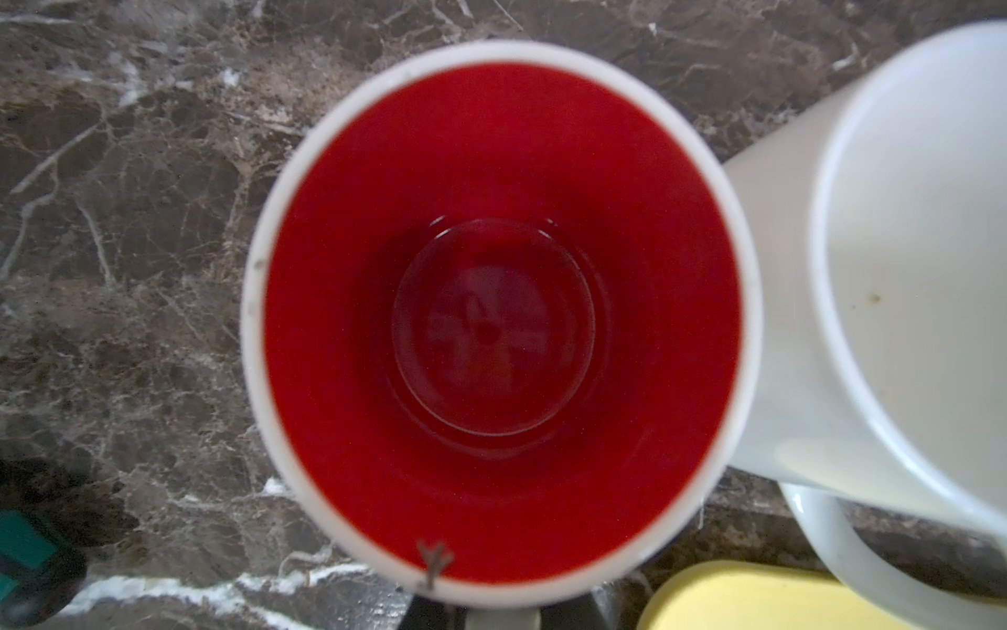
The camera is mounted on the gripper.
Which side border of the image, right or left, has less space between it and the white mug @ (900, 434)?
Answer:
Right.
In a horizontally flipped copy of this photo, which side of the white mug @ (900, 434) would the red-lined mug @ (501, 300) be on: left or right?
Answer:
Right.
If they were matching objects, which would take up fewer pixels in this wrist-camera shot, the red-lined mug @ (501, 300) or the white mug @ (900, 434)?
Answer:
The red-lined mug.
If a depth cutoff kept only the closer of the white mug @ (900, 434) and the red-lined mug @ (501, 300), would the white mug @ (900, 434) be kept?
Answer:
Yes.
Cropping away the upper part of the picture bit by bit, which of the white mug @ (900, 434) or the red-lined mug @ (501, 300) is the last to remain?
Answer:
The white mug.
